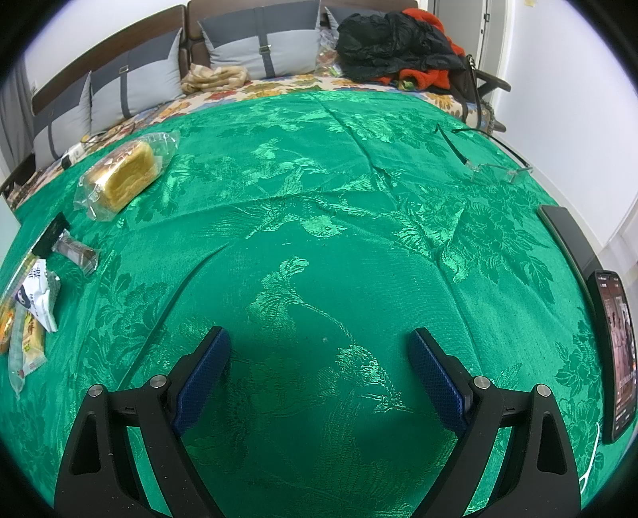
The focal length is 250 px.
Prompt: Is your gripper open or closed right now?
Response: Open

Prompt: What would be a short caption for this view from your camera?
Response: Wrapped snacks and personal items on a bed

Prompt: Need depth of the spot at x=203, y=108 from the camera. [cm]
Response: about 61.4 cm

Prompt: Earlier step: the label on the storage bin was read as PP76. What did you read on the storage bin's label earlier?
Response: The storage bin's label read PP76.

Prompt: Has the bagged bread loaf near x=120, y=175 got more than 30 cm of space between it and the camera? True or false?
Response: false

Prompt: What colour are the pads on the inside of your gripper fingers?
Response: Dark blue

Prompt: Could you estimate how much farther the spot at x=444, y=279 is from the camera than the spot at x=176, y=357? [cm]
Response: about 2.7 cm

